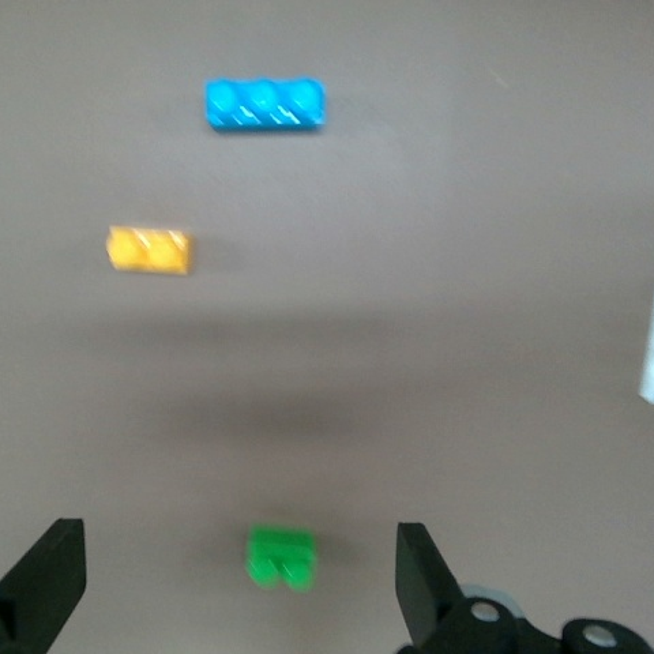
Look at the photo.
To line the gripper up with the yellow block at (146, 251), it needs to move 99 mm to the left.
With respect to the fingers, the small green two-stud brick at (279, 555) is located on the right.
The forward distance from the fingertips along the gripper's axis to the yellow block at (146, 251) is 287 mm.
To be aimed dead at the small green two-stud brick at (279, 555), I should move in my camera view down.
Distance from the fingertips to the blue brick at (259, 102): 343 mm.
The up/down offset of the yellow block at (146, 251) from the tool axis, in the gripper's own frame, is 106 mm up.
